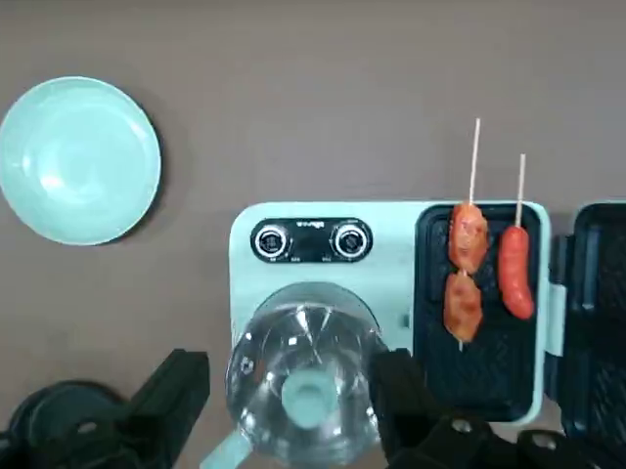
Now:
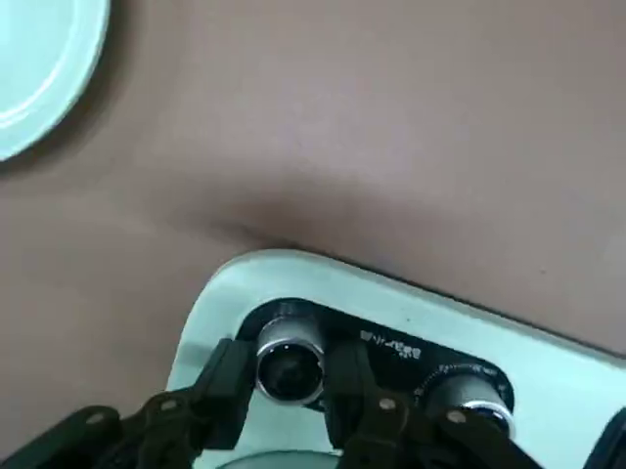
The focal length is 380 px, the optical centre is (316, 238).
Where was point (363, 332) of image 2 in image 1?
[297, 223]
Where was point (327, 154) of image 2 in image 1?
[267, 163]
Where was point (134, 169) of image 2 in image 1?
[189, 200]
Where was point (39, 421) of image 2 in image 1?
[184, 333]
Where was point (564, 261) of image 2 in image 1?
[393, 169]
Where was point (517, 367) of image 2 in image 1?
[367, 215]
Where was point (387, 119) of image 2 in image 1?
[287, 138]
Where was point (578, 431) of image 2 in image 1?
[405, 234]
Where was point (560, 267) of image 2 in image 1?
[393, 172]
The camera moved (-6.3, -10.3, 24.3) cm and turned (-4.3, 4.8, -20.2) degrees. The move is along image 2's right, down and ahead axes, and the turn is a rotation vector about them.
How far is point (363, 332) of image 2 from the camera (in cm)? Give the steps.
Match in image 1: (297, 223)
Lens distortion: small
Without the rotation = (297, 223) rotated by (4.3, -4.8, 20.2) degrees = (277, 183)
Disparity in y = 183 − 332 = -149 px
Pixels from centre = 183 − 238 = -55 px
Depth = (focal length × move down − pixels from centre × move ahead) ÷ disparity = (380 × (-10.3) − (-55) × 24.3) ÷ (-149) = (-3914 − (-1336.5)) ÷ (-149) = -2577.5 ÷ (-149) = 17.3 cm
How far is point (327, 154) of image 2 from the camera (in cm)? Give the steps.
Match in image 1: (267, 163)
Lens distortion: small
Without the rotation = (267, 163) rotated by (4.3, -4.8, 20.2) degrees = (269, 114)
Disparity in x = 269 − 327 = -58 px
Pixels from centre = 269 − 316 = -47 px
Depth = (focal length × move right − pixels from centre × move ahead) ÷ disparity = (380 × (-6.3) − (-47) × 24.3) ÷ (-58) = (-2394 − (-1142.1)) ÷ (-58) = -1251.9 ÷ (-58) = 21.6 cm
